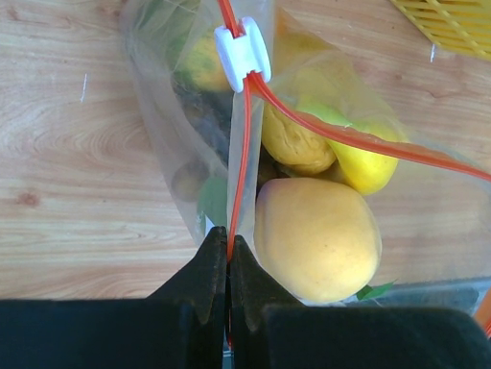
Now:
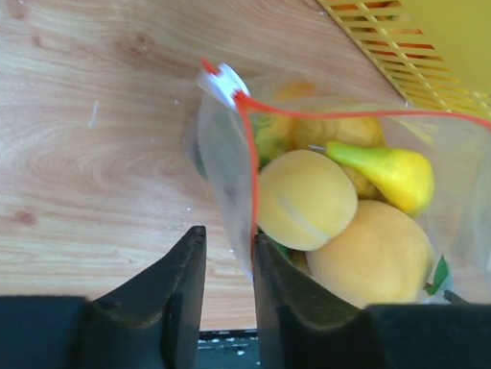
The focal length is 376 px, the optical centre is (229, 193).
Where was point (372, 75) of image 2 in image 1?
[391, 17]
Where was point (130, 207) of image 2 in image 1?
[134, 181]
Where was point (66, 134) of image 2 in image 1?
[58, 111]
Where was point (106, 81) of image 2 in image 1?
[93, 51]
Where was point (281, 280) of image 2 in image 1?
on the gripper
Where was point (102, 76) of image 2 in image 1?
[87, 46]
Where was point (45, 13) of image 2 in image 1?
out of view
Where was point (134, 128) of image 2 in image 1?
[129, 99]
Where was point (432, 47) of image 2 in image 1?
out of view
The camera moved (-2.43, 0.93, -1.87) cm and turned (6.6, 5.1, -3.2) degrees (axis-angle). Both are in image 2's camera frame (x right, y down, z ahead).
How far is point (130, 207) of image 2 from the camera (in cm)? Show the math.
Same point in image 1: (134, 181)
Lens distortion: small
Corrected for the turn = (134, 181) rotated by (-6.6, -5.1, 3.2) degrees = (97, 218)
Disparity in x = 97 − 130 = -33 px
Pixels from centre = 97 − 229 = -132 px
Depth = (focal length × move right − pixels from centre × move ahead) / disparity = (376 × (-2.43) − (-132) × (-1.87)) / (-33) = (-913.68 − 246.84) / (-33) = -1160.52 / (-33) = 35.2 cm
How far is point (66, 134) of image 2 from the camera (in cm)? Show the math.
Same point in image 1: (58, 111)
Lens distortion: small
Corrected for the turn = (58, 111) rotated by (-6.6, -5.1, 3.2) degrees = (24, 142)
Disparity in x = 24 − 66 = -42 px
Pixels from centre = 24 − 229 = -205 px
Depth = (focal length × move right − pixels from centre × move ahead) / disparity = (376 × (-2.43) − (-205) × (-1.87)) / (-42) = (-913.68 − 383.35) / (-42) = -1297.03 / (-42) = 30.9 cm
